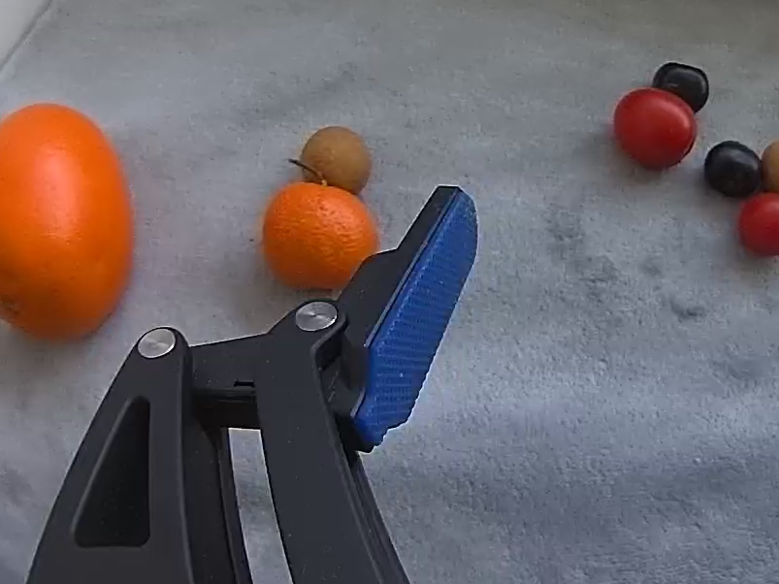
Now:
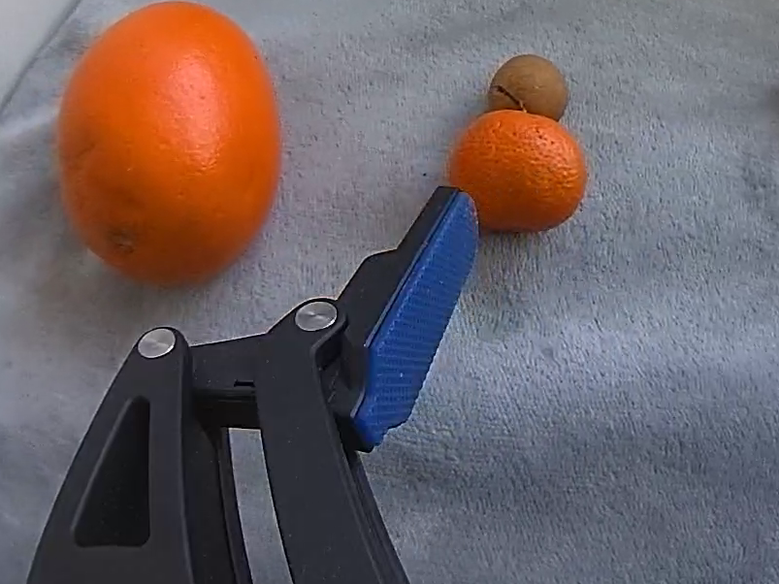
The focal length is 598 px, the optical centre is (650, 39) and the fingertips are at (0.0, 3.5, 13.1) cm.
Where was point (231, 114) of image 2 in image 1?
[79, 200]
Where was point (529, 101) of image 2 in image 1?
[326, 172]
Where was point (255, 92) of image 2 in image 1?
[104, 178]
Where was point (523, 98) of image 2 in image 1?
[321, 170]
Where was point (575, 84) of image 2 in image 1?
[387, 148]
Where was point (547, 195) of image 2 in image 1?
[330, 260]
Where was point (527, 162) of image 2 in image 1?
[310, 232]
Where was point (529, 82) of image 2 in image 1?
[326, 155]
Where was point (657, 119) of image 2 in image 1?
[464, 177]
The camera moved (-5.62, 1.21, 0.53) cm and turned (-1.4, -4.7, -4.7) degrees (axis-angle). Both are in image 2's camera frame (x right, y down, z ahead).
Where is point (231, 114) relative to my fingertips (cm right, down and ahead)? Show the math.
In image 1: (79, 200)
Lens distortion: too large to triangulate
Depth: about 11.2 cm
Right of the camera: about -9.6 cm
Down from the camera: about 1.7 cm
Offset = (right, down, depth) - fingertips = (-9.6, 1.7, 11.2) - (0.0, 3.5, 13.1) = (-9.6, -1.8, -1.9) cm
Between the fingers? no
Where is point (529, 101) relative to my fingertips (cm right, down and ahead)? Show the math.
In image 1: (326, 172)
Lens distortion: too large to triangulate
Depth: about 17.1 cm
Right of the camera = (x - centre x) * depth / focal length = (529 - 650) * 17.1 / 598 = -3.5 cm
Down from the camera = (y - centre y) * depth / focal length = (101 - 39) * 17.1 / 598 = 1.8 cm
Offset = (right, down, depth) - fingertips = (-3.5, 1.8, 17.1) - (0.0, 3.5, 13.1) = (-3.5, -1.7, 4.0) cm
Between the fingers? no
